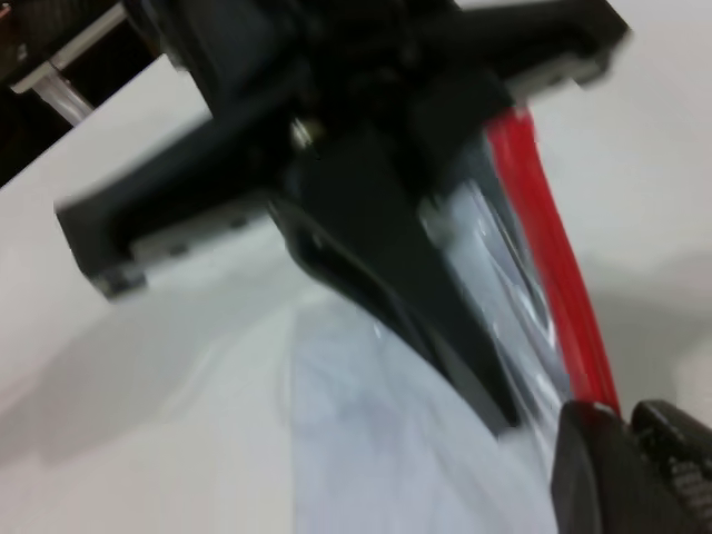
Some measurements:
Operator: From where this photo was taken, how far away is the point at [220, 413] (inches)? Just the number.
Robot: 15
Operator: Need depth of the point at [138, 392] from the camera. In inches, please. Just the number.
Robot: 16
Operator: what depth is the point at [650, 454] at
In inches, please. Just the number.
Robot: 4
Operator: How far is the point at [367, 174] from me, looking through this camera (inches)? Just the number.
Robot: 6
Operator: Tell me the distance between the camera and the point at [438, 468]. In inches, please. Just the number.
Robot: 12
Operator: What's the camera depth reading for the point at [196, 382] (inches)? Just the number.
Robot: 16
